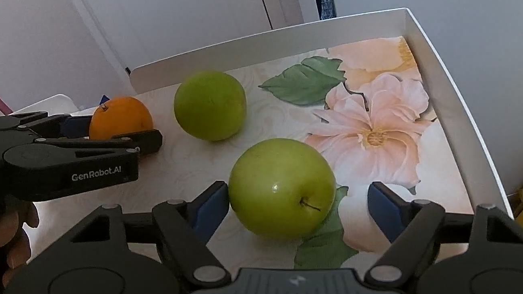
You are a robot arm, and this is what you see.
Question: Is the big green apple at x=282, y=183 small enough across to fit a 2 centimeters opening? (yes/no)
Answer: no

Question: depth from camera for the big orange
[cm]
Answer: 20.4 centimeters

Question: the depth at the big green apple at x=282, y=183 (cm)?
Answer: 11.7 centimeters

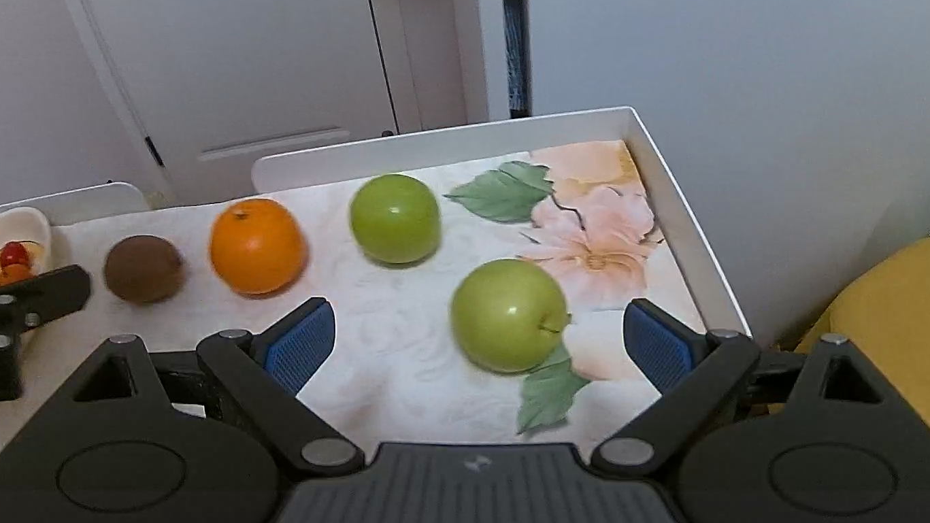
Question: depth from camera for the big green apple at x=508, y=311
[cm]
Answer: 21.7 centimeters

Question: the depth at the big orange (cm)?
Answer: 26.6 centimeters

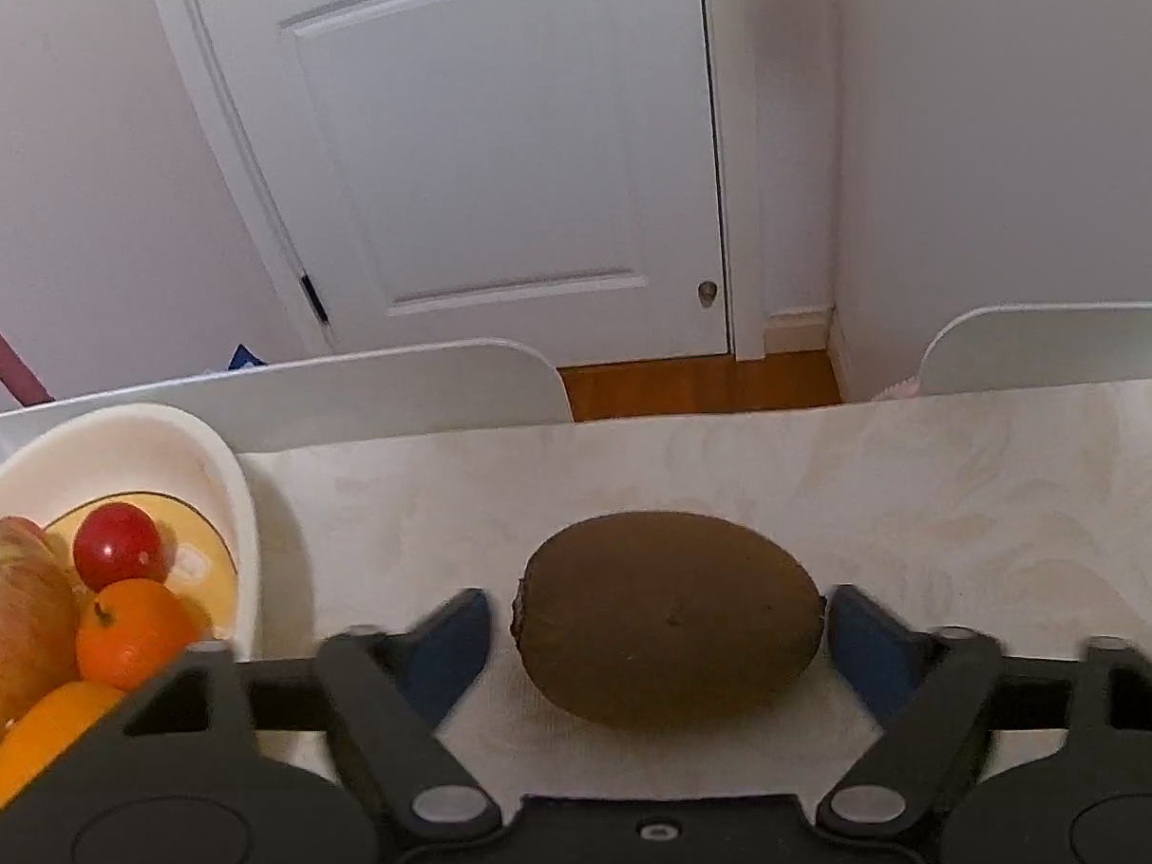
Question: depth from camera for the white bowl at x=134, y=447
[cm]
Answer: 19.4 centimeters

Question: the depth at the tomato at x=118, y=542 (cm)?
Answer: 16.4 centimeters

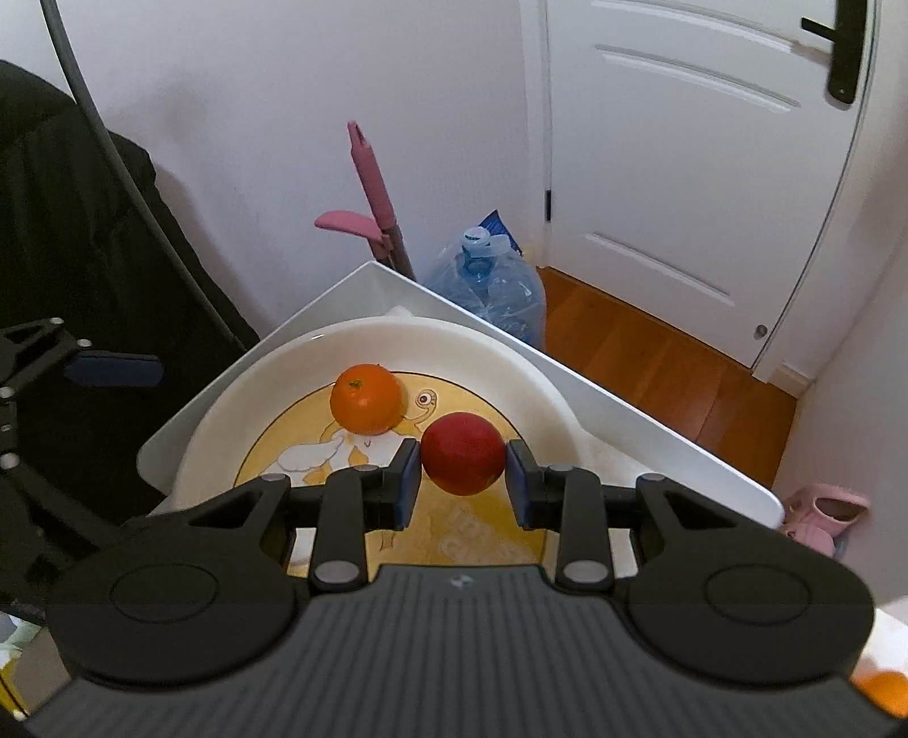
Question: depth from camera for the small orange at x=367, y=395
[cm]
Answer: 19.7 centimeters

